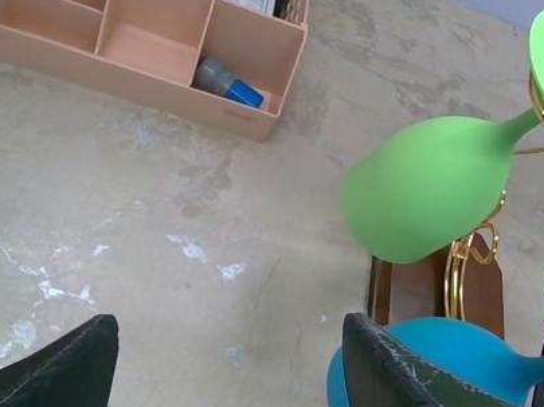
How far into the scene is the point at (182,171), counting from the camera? Approximately 0.459 meters
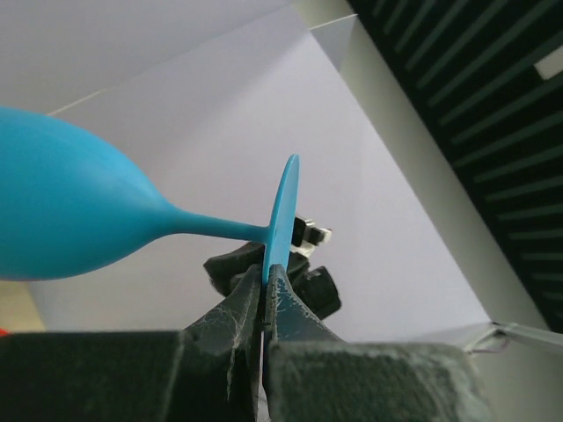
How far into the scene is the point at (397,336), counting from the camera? Approximately 0.842 meters
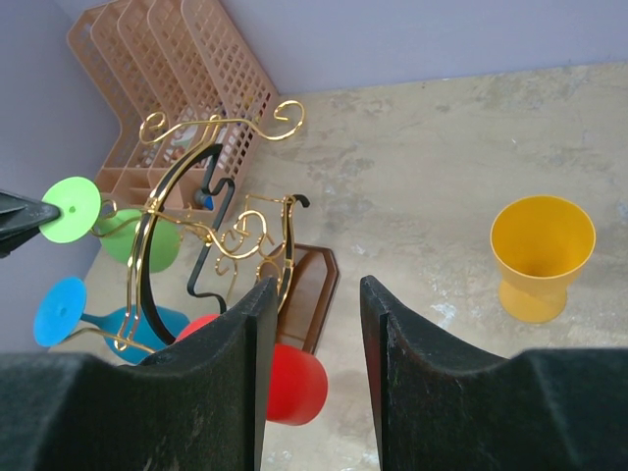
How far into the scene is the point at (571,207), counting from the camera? Approximately 0.342 meters
